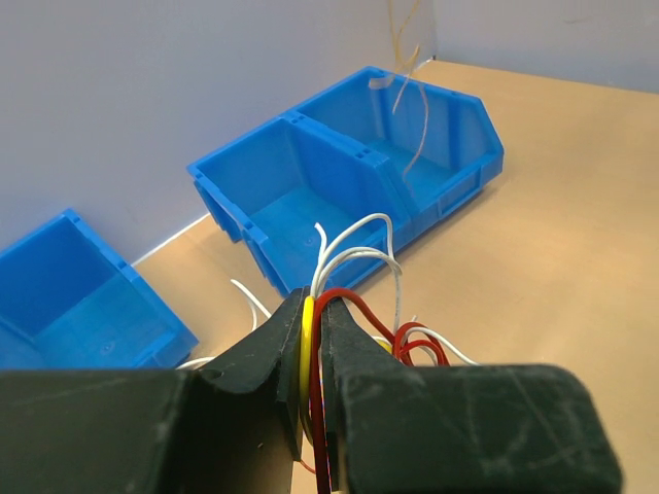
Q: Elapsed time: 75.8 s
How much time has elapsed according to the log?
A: The elapsed time is 75.8 s.
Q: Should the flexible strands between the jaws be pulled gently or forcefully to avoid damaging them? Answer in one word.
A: Gently
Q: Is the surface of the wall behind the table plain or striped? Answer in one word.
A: Plain
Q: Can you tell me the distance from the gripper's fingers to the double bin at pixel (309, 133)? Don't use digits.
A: Three hundred seventy-nine millimetres
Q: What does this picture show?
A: A dark gripper holds a bundle of red, white and yellow wires above a tan table with blue plastic bins on it.
